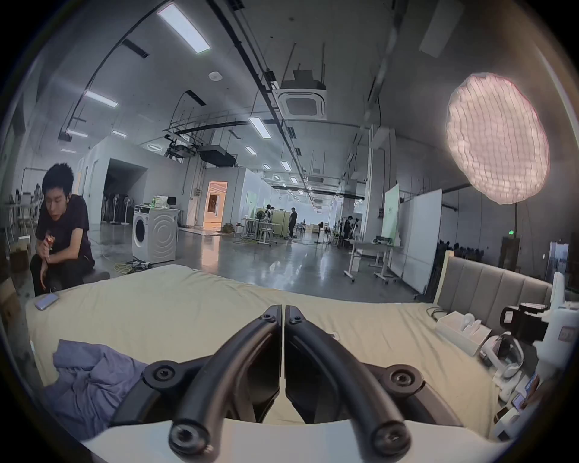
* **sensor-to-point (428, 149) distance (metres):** 5.06
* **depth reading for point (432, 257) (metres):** 2.13
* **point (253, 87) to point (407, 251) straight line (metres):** 5.61
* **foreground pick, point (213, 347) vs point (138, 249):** point (213, 347)
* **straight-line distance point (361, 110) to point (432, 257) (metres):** 4.88
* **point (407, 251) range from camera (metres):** 3.15
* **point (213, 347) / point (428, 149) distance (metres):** 8.52
